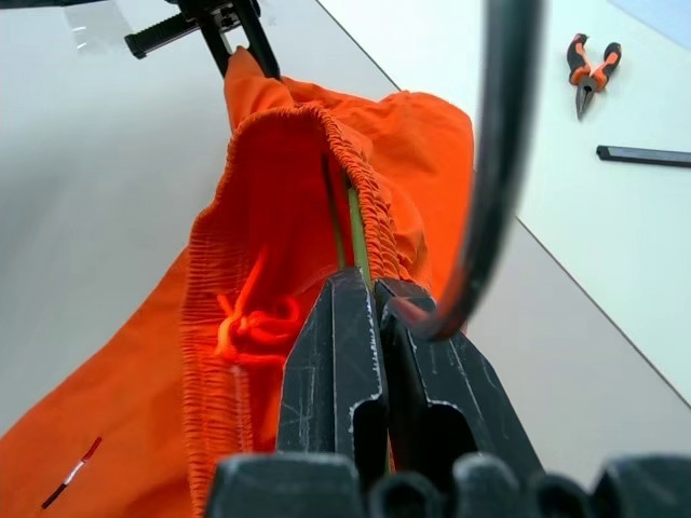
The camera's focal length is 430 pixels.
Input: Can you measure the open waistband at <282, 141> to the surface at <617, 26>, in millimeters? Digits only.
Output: 594
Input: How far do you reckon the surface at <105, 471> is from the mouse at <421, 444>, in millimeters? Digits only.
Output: No mouse visible
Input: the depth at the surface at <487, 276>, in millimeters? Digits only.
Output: 62
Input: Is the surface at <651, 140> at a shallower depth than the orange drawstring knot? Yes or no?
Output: No
